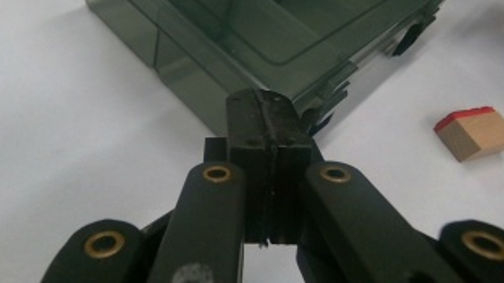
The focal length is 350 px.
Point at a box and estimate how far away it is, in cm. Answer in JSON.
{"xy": [262, 5], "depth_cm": 15.7}
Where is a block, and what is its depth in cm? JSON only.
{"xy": [475, 133], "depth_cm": 18.2}
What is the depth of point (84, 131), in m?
0.146
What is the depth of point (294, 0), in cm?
18.3
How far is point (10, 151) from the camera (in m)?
0.134
